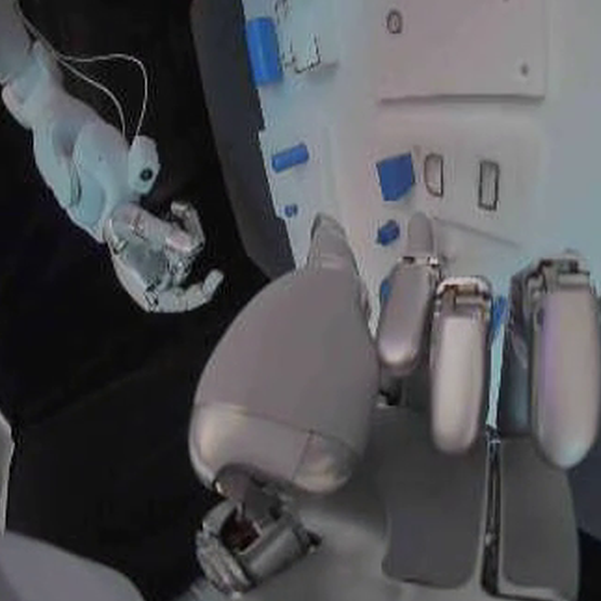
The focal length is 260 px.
From the camera's point of view, is pixel [425, 79] more than 3 inches away?
=> yep
Which has more distance from the camera: pixel [423, 155] or pixel [534, 147]?
=> pixel [423, 155]
Depth comparison between pixel [417, 138] and pixel [557, 60]: which is farther?
=> pixel [417, 138]
How far is pixel [261, 47] from where the picture was taken?
=> 8.6 inches
